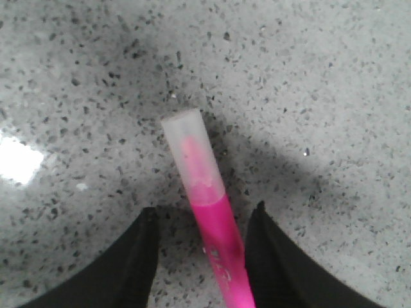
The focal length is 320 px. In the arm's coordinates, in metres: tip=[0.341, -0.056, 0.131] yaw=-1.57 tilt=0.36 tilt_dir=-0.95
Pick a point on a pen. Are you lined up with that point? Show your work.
Pen: at (208, 221)
Spot straight below the gripper: (199, 223)
Gap right in the image ≈ 0.003 m
Gap up in the image ≈ 0.001 m
Image right, in the arm's axes = (cos(yaw), sin(yaw)) = (cos(-1.57), sin(-1.57)) = (0.001, -1.000)
Image up, in the arm's axes = (-sin(yaw), cos(yaw)) = (1.000, 0.001)
Move = gap right · image right + gap up · image up = 0.003 · (0.001, -1.000) + 0.001 · (1.000, 0.001) = (0.001, -0.003) m
Goal = tip + move = (0.341, -0.056) + (0.001, -0.003) = (0.342, -0.059) m
Length of the move = √(0.001² + (-0.003)²) = 0.003 m
Lined up (within 0.02 m)? 0.003 < 0.02, so yes
